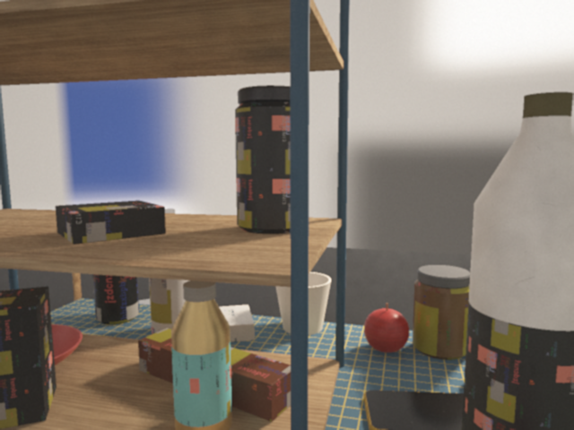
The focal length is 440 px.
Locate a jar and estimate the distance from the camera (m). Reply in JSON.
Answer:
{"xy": [116, 298], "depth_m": 0.694}

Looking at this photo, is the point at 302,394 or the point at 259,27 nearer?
the point at 302,394

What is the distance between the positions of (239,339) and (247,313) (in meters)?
0.05

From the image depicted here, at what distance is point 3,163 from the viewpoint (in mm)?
636

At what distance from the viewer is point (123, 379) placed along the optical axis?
51.7 cm

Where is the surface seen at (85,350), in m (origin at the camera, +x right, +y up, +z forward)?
(-0.272, -0.184, 0.593)

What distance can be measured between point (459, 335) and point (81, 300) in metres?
0.66

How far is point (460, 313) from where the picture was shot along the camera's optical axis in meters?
0.57

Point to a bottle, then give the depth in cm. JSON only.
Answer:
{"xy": [201, 361], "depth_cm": 39.3}

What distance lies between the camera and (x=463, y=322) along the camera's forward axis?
571 millimetres

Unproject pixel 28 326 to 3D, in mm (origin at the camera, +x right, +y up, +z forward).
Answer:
(-247, -107, 419)

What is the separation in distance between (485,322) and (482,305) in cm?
1.2

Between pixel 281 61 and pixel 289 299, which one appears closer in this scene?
pixel 281 61

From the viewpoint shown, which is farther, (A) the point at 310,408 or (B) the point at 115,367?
(B) the point at 115,367

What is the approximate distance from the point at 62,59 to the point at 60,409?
0.36 m

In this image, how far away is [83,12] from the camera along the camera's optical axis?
307mm

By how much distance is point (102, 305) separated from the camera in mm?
695

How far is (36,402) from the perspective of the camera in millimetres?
430

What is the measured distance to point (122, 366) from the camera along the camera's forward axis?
548 mm
